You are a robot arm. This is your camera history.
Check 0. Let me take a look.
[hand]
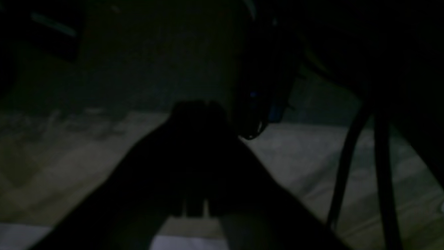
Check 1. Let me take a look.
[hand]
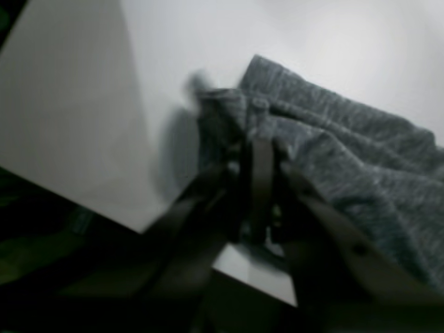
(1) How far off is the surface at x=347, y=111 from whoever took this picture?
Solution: 153 millimetres
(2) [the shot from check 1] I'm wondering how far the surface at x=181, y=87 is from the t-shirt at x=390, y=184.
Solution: 161 millimetres
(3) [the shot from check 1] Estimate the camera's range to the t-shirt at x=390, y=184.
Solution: 151 millimetres
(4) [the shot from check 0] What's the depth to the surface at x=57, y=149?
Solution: 734 millimetres
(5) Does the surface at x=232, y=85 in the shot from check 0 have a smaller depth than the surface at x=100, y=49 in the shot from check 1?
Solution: No
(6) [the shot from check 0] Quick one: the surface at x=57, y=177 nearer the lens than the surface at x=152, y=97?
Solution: No
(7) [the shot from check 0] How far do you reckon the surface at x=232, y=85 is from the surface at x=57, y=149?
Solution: 531 millimetres
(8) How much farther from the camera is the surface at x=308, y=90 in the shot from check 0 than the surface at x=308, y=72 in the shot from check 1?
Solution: 505 millimetres
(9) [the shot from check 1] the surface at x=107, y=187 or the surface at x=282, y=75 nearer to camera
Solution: The surface at x=282, y=75
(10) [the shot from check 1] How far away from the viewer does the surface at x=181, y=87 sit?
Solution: 192 millimetres
